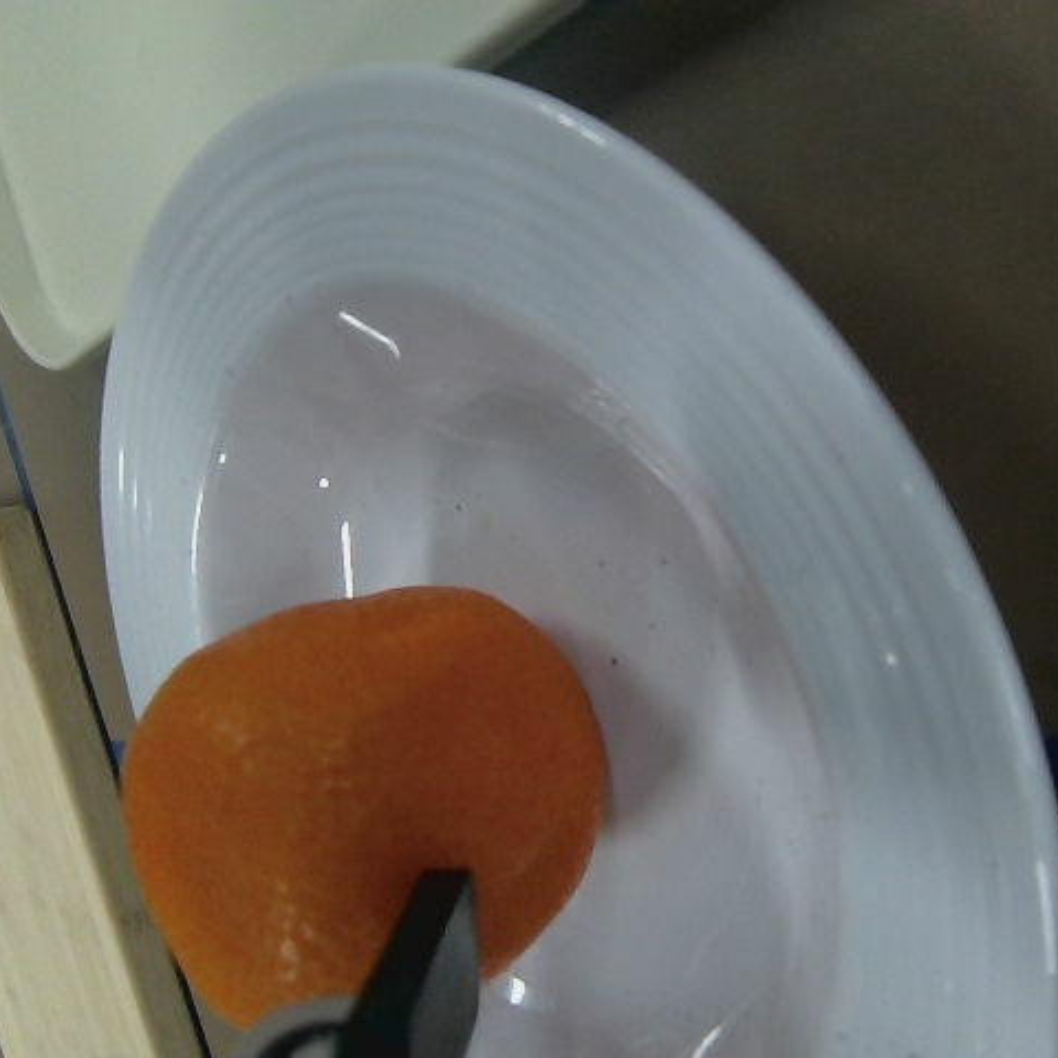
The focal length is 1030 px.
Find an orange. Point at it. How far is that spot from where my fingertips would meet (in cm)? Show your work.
Where the fingertips would meet: at (745, 898), depth ≈ 16.0 cm
Orange: at (349, 748), depth ≈ 13.8 cm
Forward = object depth − fingertip depth = 13.8 − 16.0 = -2.2 cm
Right of the fingertips ≈ -5.5 cm
Down from the fingertips ≈ -2.8 cm
Straight-line distance = √(forward² + right² + down²) = √((-2.2)² + (-5.5)² + (-2.8)²) = 6.6 cm
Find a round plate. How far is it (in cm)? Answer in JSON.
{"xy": [441, 340], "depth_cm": 16.7}
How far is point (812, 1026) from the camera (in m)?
0.151
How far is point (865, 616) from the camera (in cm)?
11.7
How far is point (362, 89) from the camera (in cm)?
14.4
